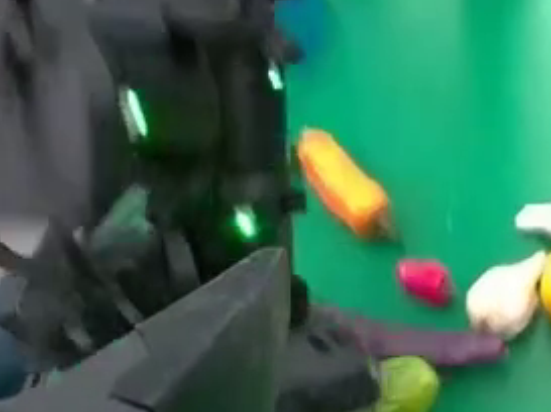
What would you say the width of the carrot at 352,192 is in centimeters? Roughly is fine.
Approximately 4 cm
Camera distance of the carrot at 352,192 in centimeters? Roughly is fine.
Approximately 47 cm
